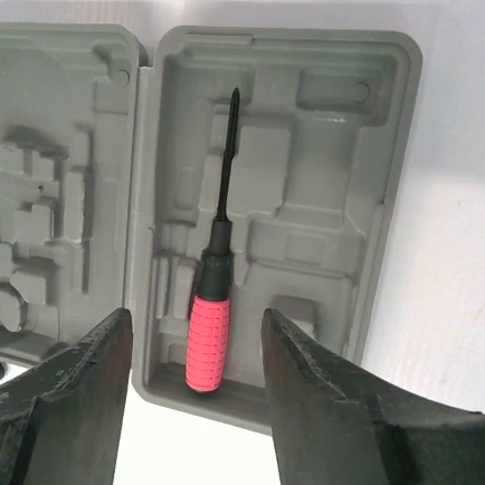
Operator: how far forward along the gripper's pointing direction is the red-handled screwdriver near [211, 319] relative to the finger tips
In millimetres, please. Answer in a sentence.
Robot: The red-handled screwdriver near [211, 319] lies ahead of the gripper tips, along the gripper axis, by 43 millimetres.
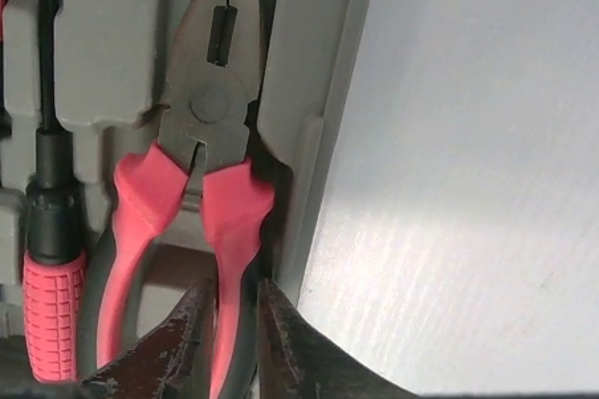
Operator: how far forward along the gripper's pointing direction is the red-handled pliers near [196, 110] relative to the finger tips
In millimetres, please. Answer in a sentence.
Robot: The red-handled pliers near [196, 110] lie ahead of the gripper tips, along the gripper axis, by 28 millimetres.
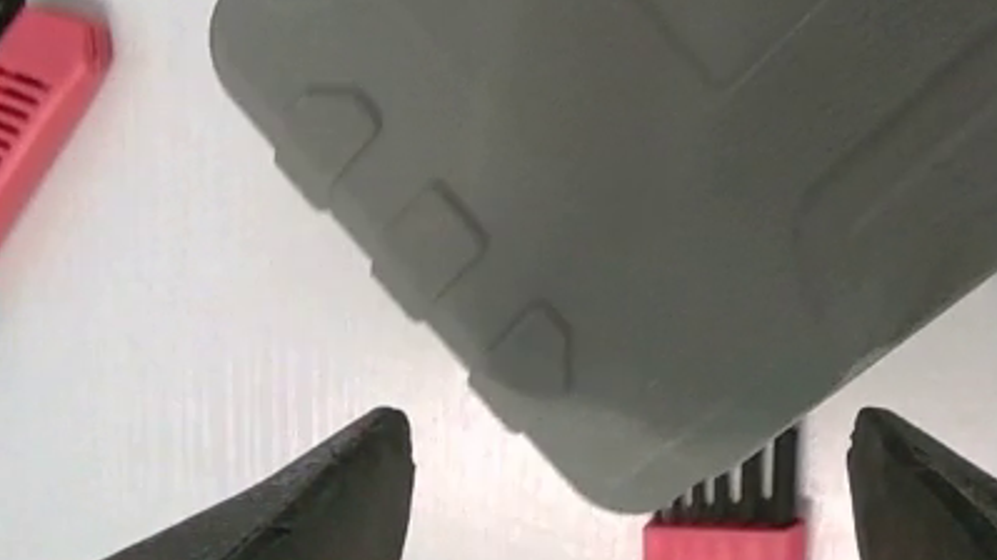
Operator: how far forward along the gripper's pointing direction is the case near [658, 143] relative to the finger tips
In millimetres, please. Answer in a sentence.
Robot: The case near [658, 143] lies ahead of the gripper tips, along the gripper axis, by 31 millimetres.
